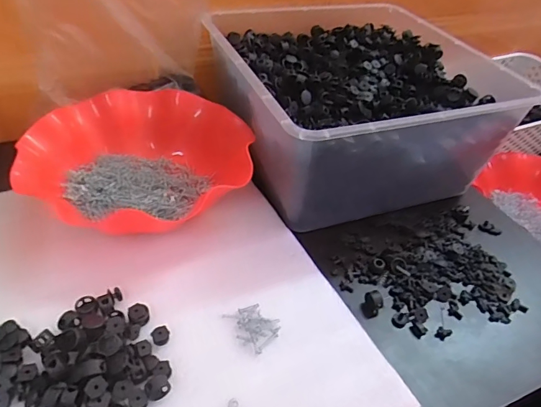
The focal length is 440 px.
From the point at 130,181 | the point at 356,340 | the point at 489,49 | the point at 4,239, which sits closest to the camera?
the point at 356,340

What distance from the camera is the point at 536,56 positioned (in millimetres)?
813

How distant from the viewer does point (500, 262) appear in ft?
1.504

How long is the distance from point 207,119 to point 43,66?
0.618 ft

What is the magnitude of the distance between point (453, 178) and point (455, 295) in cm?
14.2

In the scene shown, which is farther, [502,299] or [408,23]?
[408,23]

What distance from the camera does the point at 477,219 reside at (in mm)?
505

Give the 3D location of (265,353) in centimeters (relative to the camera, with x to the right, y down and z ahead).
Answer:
(-0.4, 11.9, 35.0)

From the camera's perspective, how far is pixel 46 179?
1.505 ft

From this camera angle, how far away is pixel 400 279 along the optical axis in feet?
1.403

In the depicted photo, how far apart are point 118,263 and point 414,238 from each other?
304mm

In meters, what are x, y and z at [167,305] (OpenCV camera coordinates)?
(-0.088, 0.087, 0.376)

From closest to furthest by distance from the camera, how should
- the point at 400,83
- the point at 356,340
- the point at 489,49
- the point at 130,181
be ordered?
the point at 356,340 < the point at 130,181 < the point at 400,83 < the point at 489,49

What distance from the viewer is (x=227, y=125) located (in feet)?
1.642

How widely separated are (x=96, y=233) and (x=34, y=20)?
0.763ft

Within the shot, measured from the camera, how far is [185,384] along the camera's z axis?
32.9 centimetres

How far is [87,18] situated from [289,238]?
0.308m

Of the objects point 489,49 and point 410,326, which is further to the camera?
point 489,49

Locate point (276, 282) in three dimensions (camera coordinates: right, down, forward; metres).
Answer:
(0.006, 0.071, 0.400)

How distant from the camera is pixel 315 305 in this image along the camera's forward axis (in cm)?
38.6

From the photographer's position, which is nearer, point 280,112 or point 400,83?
point 280,112

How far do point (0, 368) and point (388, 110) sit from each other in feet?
1.486

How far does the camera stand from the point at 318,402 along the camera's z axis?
1.063 feet
